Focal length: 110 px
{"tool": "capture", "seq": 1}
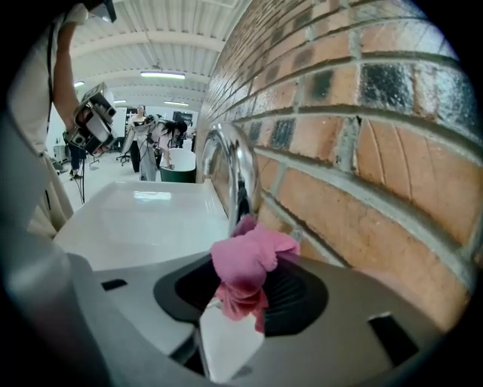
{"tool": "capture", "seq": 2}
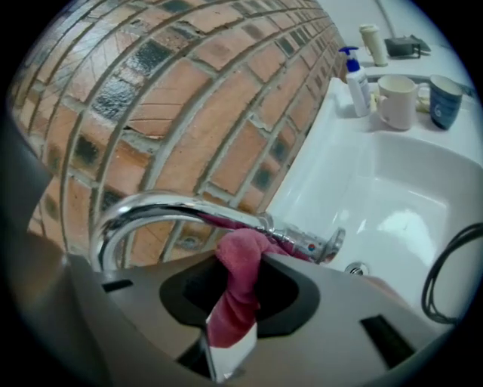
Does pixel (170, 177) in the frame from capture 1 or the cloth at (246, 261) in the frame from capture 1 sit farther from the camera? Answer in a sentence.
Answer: In terms of distance to the camera, between pixel (170, 177) in the frame from capture 1 and the cloth at (246, 261) in the frame from capture 1 the larger belongs to pixel (170, 177) in the frame from capture 1.
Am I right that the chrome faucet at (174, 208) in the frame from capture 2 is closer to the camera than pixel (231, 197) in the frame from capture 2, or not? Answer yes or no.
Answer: yes
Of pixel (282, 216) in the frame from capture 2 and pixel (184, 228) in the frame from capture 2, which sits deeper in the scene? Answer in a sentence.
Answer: Of pixel (282, 216) in the frame from capture 2 and pixel (184, 228) in the frame from capture 2, the more distant from the viewpoint is pixel (282, 216) in the frame from capture 2.
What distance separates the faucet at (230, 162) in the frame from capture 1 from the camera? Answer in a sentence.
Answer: Measured from the camera, the faucet at (230, 162) in the frame from capture 1 is 3.2 inches away.
